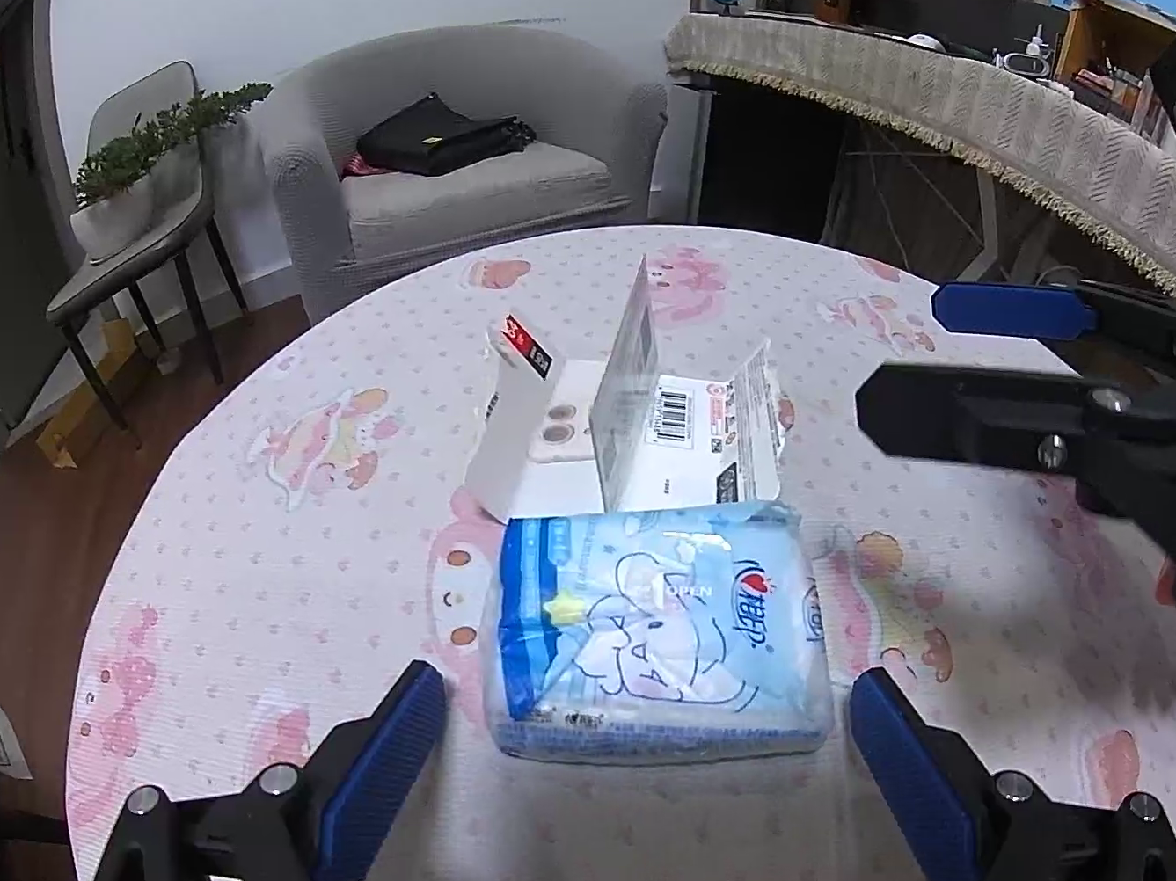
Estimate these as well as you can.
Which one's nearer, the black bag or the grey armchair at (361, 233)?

the grey armchair

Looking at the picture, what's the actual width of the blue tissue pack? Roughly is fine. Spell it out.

seventy-three millimetres

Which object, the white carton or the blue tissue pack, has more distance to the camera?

the white carton

